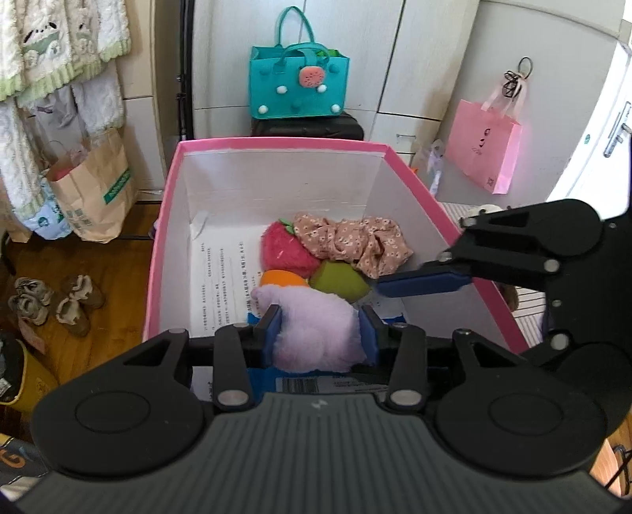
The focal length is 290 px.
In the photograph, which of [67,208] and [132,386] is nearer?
[132,386]

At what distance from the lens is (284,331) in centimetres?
14.0

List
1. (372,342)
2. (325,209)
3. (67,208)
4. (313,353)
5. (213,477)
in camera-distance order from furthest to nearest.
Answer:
(67,208) → (325,209) → (313,353) → (372,342) → (213,477)

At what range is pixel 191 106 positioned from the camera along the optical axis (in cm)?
87.7

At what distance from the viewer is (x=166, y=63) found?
867 millimetres

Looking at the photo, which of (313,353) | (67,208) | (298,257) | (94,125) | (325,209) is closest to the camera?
(313,353)

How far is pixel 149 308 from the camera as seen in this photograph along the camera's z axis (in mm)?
121

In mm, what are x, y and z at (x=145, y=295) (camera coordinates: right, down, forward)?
(-617, 185, 918)

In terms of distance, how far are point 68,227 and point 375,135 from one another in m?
1.277

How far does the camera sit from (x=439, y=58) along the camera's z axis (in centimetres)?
93.5

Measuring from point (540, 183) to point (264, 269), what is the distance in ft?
2.931

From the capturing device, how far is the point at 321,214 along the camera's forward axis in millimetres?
326

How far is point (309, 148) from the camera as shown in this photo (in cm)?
26.4

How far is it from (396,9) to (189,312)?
1.095m

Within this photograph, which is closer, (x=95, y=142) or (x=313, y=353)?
(x=313, y=353)

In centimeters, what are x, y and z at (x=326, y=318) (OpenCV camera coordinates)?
(0.4, 3.7, 14.6)

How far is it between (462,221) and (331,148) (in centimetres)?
15.1

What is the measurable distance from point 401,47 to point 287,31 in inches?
16.62

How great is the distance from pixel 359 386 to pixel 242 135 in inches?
39.54

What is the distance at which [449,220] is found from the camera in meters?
0.208

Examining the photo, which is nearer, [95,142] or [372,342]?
[372,342]

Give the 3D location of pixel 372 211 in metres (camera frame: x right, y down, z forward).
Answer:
(0.060, -0.036, 0.321)

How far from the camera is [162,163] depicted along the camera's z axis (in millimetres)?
1092
